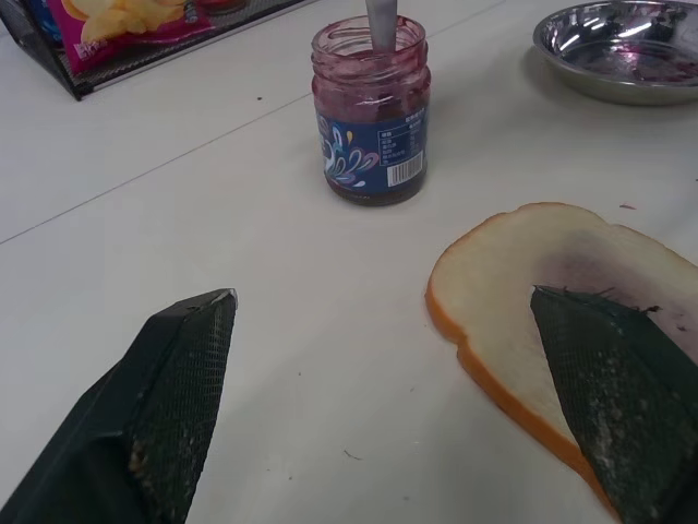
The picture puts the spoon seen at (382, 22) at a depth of 7.3 inches.
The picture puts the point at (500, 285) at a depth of 6.8 inches.
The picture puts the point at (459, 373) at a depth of 6.4 inches.
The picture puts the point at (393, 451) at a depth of 5.8 inches.
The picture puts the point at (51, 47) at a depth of 14.2 inches.
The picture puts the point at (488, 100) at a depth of 11.5 inches.
